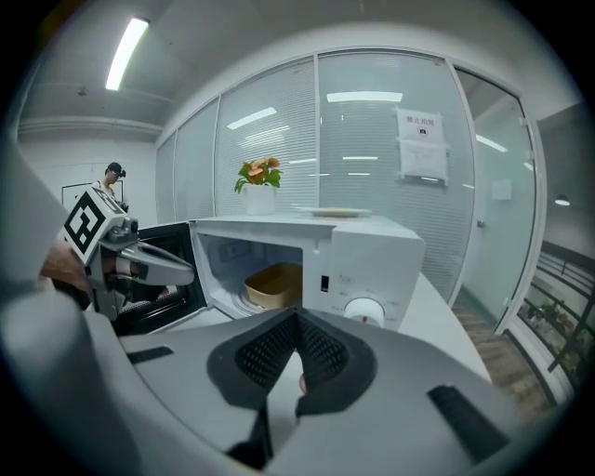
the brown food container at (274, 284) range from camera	15.3 inches
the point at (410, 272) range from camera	3.8 inches
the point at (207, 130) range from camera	47.0 inches
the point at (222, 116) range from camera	42.8 inches
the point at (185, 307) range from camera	10.9 inches
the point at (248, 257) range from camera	19.3 inches
